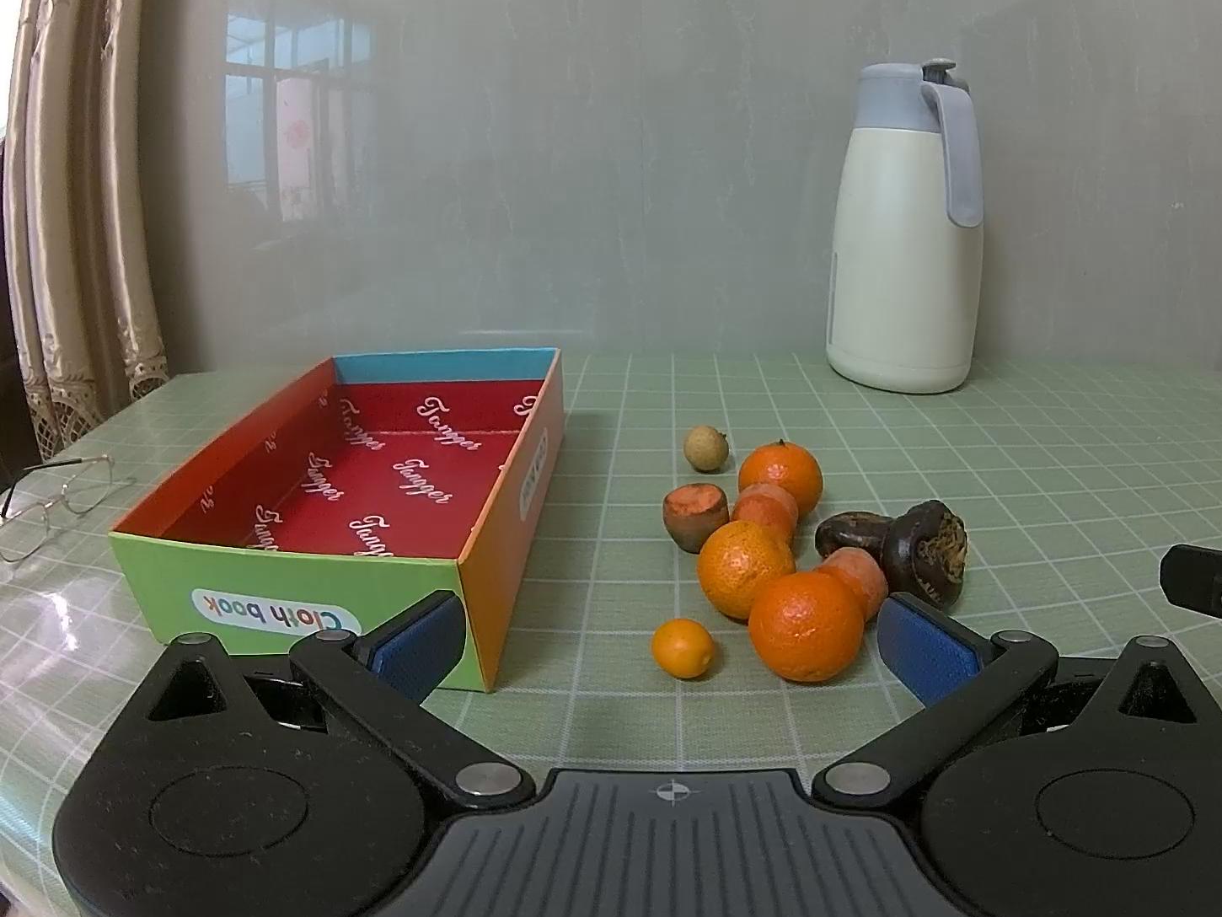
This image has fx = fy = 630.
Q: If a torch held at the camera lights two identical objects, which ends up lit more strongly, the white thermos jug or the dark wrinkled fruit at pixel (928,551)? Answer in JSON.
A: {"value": "the dark wrinkled fruit"}
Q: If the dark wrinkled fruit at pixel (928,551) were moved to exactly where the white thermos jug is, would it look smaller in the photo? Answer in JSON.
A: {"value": "yes"}
